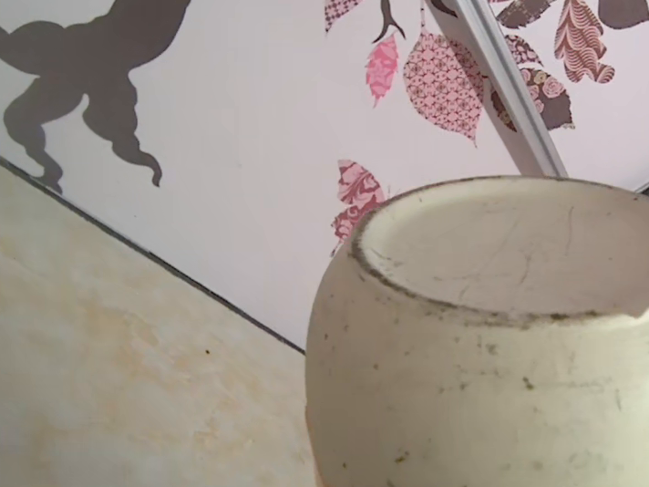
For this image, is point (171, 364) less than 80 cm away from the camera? Yes
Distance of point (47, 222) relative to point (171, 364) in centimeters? 15
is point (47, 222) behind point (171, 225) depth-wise No
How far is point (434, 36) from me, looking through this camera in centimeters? 68
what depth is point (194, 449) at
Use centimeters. 57
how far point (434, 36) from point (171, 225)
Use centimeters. 35
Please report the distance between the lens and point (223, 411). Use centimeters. 64
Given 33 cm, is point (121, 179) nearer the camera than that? No
